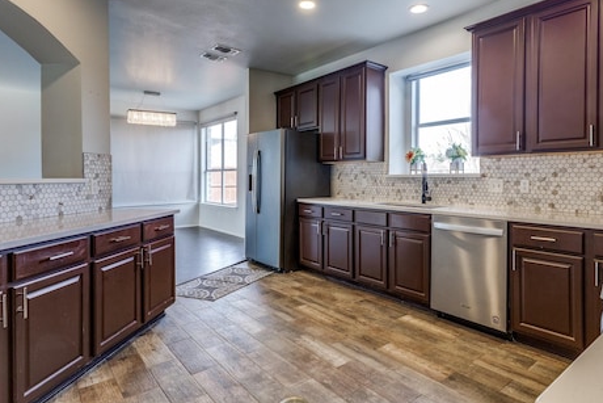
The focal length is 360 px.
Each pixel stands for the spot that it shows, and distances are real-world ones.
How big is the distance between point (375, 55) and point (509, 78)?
6.04ft

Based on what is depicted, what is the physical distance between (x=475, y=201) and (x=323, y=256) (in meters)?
1.77

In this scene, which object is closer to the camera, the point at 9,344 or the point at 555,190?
the point at 9,344

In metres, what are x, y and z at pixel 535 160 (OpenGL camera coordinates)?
(1.92, 0.34, -2.84)

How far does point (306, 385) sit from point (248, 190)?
10.5 ft

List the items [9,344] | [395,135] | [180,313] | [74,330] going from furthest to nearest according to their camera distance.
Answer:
[395,135] → [180,313] → [74,330] → [9,344]

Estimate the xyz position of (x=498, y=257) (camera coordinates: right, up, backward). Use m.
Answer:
(1.45, -0.41, -2.60)

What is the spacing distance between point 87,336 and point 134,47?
3.48 meters

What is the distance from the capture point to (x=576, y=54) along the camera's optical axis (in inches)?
91.4

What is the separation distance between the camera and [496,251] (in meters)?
2.61

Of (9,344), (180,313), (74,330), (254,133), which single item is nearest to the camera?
(9,344)

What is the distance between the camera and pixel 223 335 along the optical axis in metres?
2.83

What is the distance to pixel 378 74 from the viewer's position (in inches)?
160

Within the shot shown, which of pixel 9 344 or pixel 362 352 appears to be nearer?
pixel 9 344

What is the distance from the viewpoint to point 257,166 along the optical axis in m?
4.79

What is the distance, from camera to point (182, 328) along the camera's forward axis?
2.97 m

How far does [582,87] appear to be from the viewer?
90.9 inches

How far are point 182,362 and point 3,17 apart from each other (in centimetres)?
260

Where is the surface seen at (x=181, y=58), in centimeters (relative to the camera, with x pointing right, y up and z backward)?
(-157, 190, -480)

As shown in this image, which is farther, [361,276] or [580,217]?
[361,276]

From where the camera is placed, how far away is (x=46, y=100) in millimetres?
2940

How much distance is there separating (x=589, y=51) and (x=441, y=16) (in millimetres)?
1435

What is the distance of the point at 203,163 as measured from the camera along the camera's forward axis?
8526 mm
